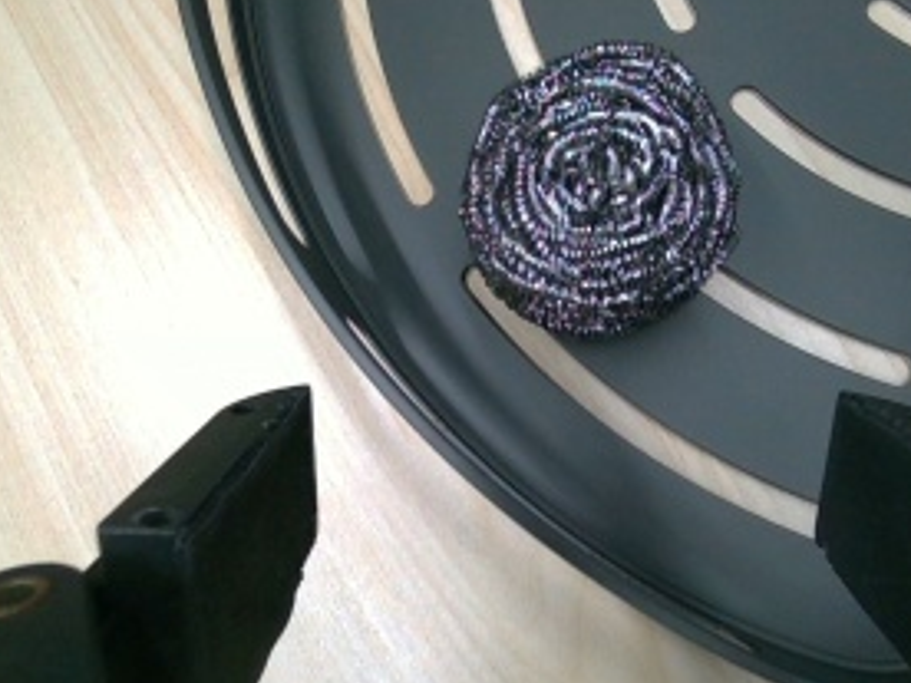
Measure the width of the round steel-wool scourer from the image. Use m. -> about 0.055 m
